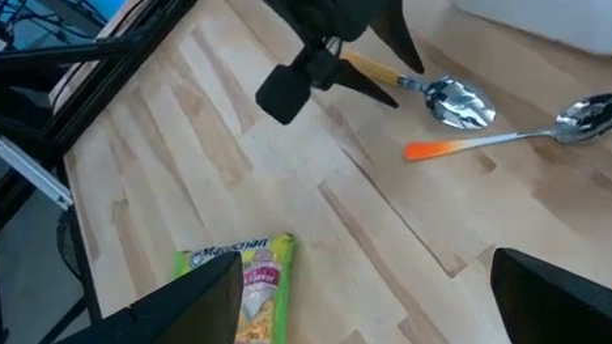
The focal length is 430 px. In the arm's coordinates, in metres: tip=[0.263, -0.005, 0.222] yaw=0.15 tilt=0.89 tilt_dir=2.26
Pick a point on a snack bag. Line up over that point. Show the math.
Snack bag: pixel (267, 251)
Going straight down, the gripper lands at: (533, 331)
Error right in the image ~ -0.207 m
Error up in the image ~ 0.076 m
Image right, in the arm's axes = (cos(yaw), sin(yaw)) = (cos(0.15), sin(0.15)) = (0.989, 0.149)
Image up, in the arm's axes = (-sin(yaw), cos(yaw)) = (-0.149, 0.989)
Move = error right * image right + error up * image up = -0.207 * (0.989, 0.149) + 0.076 * (-0.149, 0.989) = (-0.216, 0.044) m
Goal = tip + move = (0.263, -0.005) + (-0.216, 0.044) = (0.047, 0.039) m
Distance to move = sqrt((-0.216)**2 + 0.044**2) = 0.220 m
Lined up already (within 0.02 m)? 0.220 >= 0.02, so no
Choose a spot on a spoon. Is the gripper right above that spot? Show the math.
Spoon: pixel (593, 117)
Going straight down, the gripper lands at: (533, 331)
Error right in the image ~ 0.064 m
Error up in the image ~ 0.139 m
Image right, in the arm's axes = (cos(yaw), sin(yaw)) = (cos(0.15), sin(0.15)) = (0.989, 0.149)
Image up, in the arm's axes = (-sin(yaw), cos(yaw)) = (-0.149, 0.989)
Move = error right * image right + error up * image up = 0.064 * (0.989, 0.149) + 0.139 * (-0.149, 0.989) = (0.043, 0.147) m
Goal = tip + move = (0.263, -0.005) + (0.043, 0.147) = (0.306, 0.142) m
Distance to move = sqrt(0.043**2 + 0.147**2) = 0.153 m
Lined up (within 0.02 m)? 0.153 >= 0.02, so no
